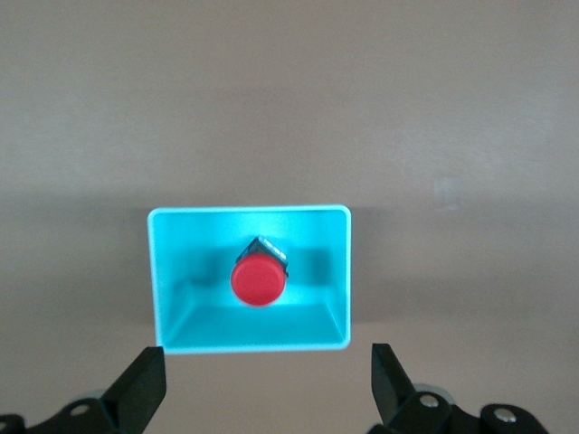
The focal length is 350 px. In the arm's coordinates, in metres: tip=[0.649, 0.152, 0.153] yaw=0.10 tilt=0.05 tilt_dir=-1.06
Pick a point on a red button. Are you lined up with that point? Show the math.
Red button: pixel (258, 276)
Spot straight below the gripper: (275, 293)
Error right in the image ≈ -0.012 m
Error up in the image ≈ 0.013 m
Image right, in the arm's axes = (cos(yaw), sin(yaw)) = (cos(0.10), sin(0.10)) = (0.995, 0.100)
Image up, in the arm's axes = (-sin(yaw), cos(yaw)) = (-0.100, 0.995)
Move = error right · image right + error up · image up = -0.012 · (0.995, 0.100) + 0.013 · (-0.100, 0.995) = (-0.013, 0.012) m
New position = tip + move = (0.649, 0.152) + (-0.013, 0.012) = (0.636, 0.164) m
Distance to move = √((-0.013)² + 0.012²) = 0.018 m
Lined up (within 0.02 m)? 0.018 < 0.02, so yes
